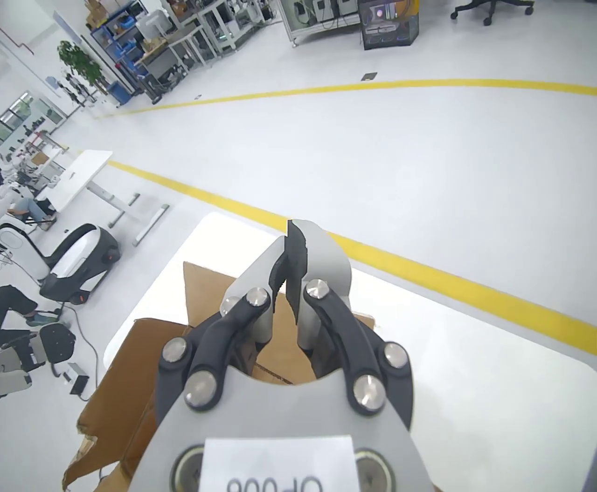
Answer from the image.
> Give the depth of the tag at (277, 463) relative to the camera. Round it. Tell me briefly.
About 4 centimeters from the camera.
> Depth to the spot at (125, 189), please. Round it. Tell me briefly.
Close to 260 centimeters.
> Depth to the spot at (119, 268), please. Round it. Tell me briefly.
Roughly 185 centimeters.
> What depth would a depth sensor at the camera report for the spot at (127, 116)? Round it. Tell me briefly.
The camera is 430 centimeters from the spot at (127, 116).
> Can you measure the tag at (277, 463) to the spot at (219, 242)? Round it. Tell me briefly.
That's roughly 69 centimeters.
> quick q: the spot at (524, 279) farther from cam than the spot at (482, 51)?
no
> Where along the depth axis is the spot at (219, 242), counting from the camera? Round it. Tell me briefly.
I'd say 70 centimeters.
